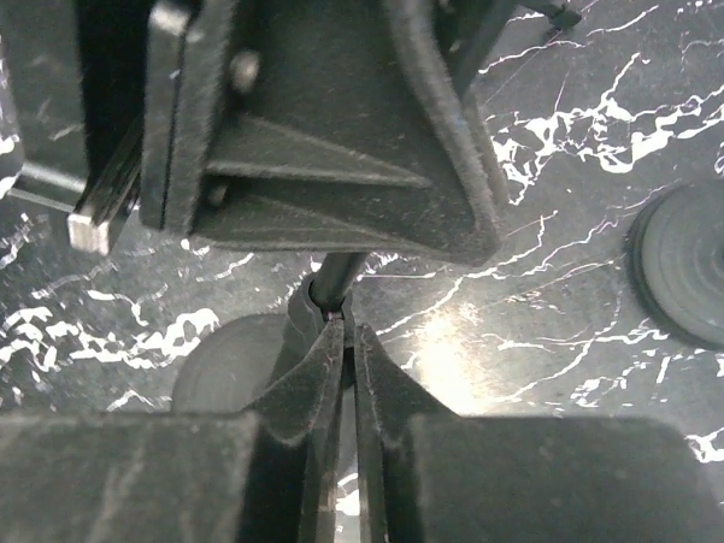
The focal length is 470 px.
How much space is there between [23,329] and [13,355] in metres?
0.020

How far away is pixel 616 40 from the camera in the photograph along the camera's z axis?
33.7 centimetres

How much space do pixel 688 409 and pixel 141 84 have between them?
339mm

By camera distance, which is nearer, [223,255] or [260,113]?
[260,113]

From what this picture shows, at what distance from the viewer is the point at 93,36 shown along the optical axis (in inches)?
2.43

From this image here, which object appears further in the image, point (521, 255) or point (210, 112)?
point (521, 255)

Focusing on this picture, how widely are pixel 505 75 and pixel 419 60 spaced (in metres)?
0.302

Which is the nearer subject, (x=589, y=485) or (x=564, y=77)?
(x=589, y=485)

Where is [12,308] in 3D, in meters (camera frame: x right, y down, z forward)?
(-0.259, 0.028, 0.342)

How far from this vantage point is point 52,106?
2.62 inches

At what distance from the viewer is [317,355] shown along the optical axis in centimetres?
11.7

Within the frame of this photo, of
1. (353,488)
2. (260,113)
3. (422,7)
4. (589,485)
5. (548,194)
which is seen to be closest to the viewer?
(589,485)

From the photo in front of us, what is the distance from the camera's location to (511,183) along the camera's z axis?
12.80 inches

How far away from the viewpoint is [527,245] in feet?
1.040

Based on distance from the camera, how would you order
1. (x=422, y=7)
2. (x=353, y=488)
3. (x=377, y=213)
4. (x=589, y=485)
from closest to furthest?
1. (x=589, y=485)
2. (x=422, y=7)
3. (x=377, y=213)
4. (x=353, y=488)

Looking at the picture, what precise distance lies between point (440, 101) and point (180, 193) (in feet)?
0.164

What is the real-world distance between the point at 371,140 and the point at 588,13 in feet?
1.105

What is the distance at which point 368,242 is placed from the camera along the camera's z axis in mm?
117

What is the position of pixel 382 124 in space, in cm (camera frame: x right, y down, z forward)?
(0.4, -2.9, 9.2)

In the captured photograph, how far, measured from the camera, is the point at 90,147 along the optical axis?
0.074 meters

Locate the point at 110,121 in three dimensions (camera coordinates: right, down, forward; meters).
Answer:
(-0.041, -0.025, 0.076)

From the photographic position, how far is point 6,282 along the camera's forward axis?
346 mm

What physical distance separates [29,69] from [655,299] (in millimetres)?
324
